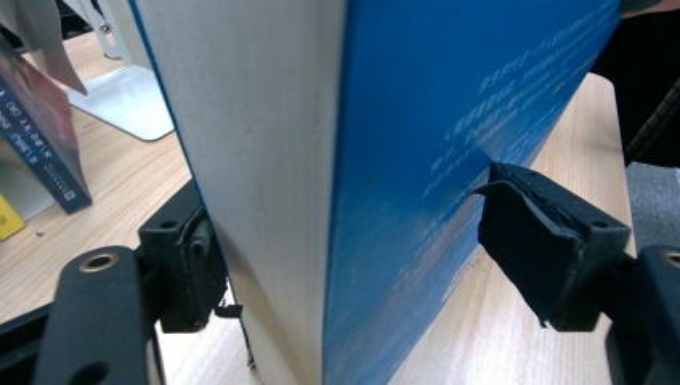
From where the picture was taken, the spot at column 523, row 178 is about 87 mm away.
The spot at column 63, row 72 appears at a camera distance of 286 mm.
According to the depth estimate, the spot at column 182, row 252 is 68 mm from the camera.
